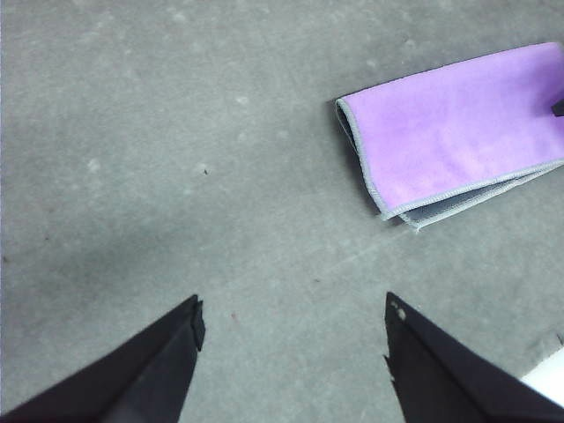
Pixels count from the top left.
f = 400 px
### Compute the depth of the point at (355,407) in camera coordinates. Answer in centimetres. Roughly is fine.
About 30 centimetres.

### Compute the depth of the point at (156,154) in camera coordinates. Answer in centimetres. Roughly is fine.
About 31 centimetres.

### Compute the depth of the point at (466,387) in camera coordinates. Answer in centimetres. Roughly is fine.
About 8 centimetres.

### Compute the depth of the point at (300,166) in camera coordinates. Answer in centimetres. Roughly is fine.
About 34 centimetres.

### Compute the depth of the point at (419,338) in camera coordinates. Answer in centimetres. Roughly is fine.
About 10 centimetres.

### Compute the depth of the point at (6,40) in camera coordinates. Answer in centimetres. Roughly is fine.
About 31 centimetres.

